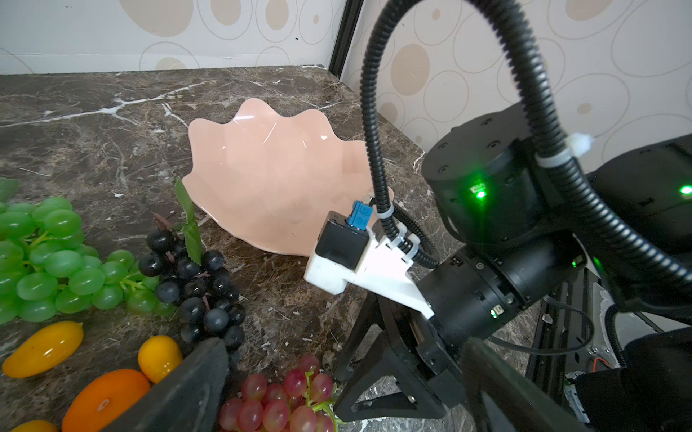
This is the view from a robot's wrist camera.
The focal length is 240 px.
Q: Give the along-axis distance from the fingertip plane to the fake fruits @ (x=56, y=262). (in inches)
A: Close to 3.3 inches.
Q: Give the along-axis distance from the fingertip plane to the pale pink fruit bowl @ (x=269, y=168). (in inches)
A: Close to 11.2 inches.
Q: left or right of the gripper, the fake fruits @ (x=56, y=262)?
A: Going by the photo, left.
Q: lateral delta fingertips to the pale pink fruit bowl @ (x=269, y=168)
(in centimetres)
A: I'd say 10.3 centimetres to the left.
